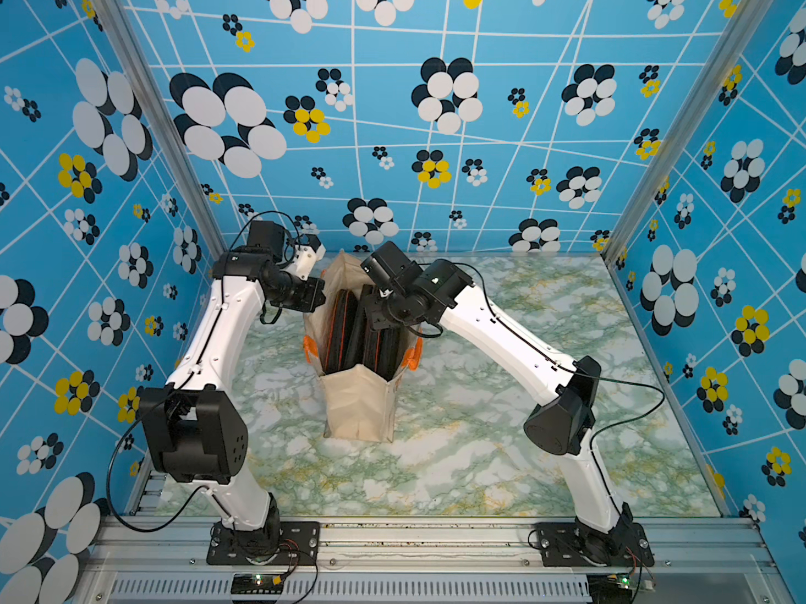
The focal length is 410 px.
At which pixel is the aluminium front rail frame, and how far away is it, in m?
(162, 559), 0.737 m
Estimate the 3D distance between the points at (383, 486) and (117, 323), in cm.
62.7
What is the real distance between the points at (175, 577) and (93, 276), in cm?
56.6
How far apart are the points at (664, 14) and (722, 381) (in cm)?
74.6
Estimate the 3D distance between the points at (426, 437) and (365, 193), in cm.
64.6
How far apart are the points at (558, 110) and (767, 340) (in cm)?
61.9
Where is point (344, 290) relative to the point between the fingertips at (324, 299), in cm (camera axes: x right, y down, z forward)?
3.2, -1.8, 8.2
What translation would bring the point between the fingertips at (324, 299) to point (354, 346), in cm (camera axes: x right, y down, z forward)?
6.2, 9.6, -1.4
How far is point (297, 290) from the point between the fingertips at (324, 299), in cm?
12.3
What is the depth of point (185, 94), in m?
0.895
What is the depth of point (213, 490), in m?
0.522
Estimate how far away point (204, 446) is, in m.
0.457
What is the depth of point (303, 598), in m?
0.699
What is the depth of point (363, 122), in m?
0.962
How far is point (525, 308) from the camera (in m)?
1.101
